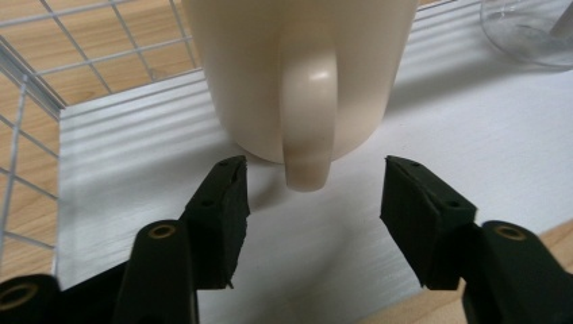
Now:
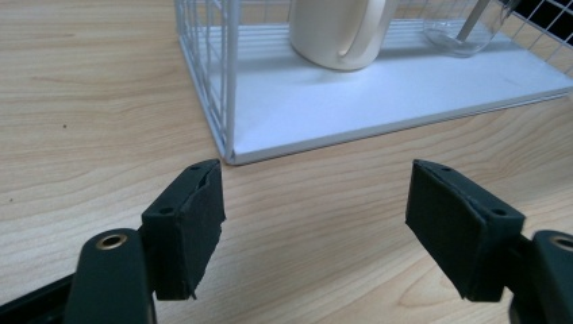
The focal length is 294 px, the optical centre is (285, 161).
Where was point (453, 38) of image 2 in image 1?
[545, 30]
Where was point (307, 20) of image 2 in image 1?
[222, 98]
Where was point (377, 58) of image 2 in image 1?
[387, 111]
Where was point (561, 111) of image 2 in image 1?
out of view
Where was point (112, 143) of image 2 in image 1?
out of view
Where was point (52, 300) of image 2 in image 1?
on the gripper
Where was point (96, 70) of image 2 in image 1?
out of view
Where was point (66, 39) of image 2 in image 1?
out of view
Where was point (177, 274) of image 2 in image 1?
on the gripper
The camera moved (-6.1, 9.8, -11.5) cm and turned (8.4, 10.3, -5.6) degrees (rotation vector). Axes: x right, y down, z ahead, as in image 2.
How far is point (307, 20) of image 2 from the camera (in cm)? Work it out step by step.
Match in image 1: (222, 98)
Lens distortion: small
Corrected for the turn = (222, 98) rotated by (-8.4, -10.3, 5.6) degrees = (171, 131)
Parallax in x = 171 − 307 = -136 px
Pixels from centre = 171 − 285 = -114 px
Depth = (focal length × move right − pixels from centre × move ahead) / parallax = (294 × (-6.1) − (-114) × (-11.5)) / (-136) = (-1793.4 − 1311) / (-136) = -3104.4 / (-136) = 22.8 cm
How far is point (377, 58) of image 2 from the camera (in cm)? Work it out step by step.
Match in image 1: (387, 111)
Lens distortion: small
Corrected for the turn = (387, 111) rotated by (-8.4, -10.3, 5.6) degrees = (332, 163)
Parallax in y = 163 − 58 = 105 px
Pixels from centre = 163 − 161 = 2 px
Depth = (focal length × move down − pixels from centre × move ahead) / parallax = (294 × 9.8 − 2 × (-11.5)) / 105 = (2881.2 − (-23)) / 105 = 2904.2 / 105 = 27.7 cm
